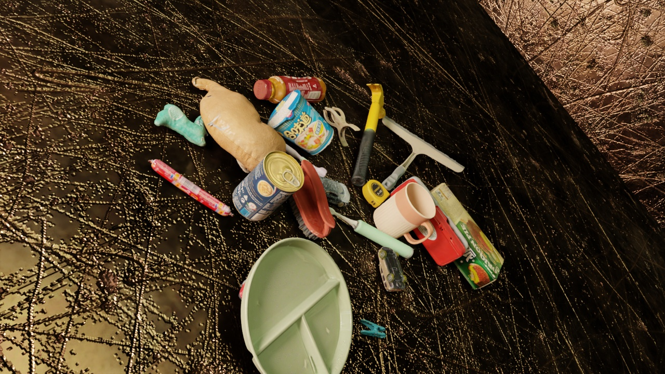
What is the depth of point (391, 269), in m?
0.91
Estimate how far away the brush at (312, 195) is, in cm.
86.7
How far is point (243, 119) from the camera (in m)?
0.81
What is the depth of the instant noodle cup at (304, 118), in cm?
95.8
